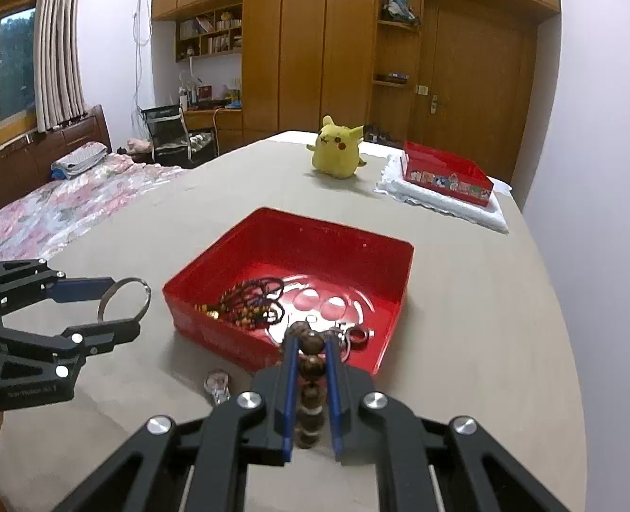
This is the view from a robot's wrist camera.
(1) Please report how much more distance separates the camera from the floral cover seen at (69, 201) than from the red box seen at (386, 248). Tell me briefly.
Solution: I'd say 1004 millimetres.
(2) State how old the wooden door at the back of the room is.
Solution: Can't tell its age from the photo
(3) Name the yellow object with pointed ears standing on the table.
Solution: A Pikachu figure
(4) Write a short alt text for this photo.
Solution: Two robotic grippers work at a table in a bedroom, one holding a string of brown beads by a red tray of jewelry.
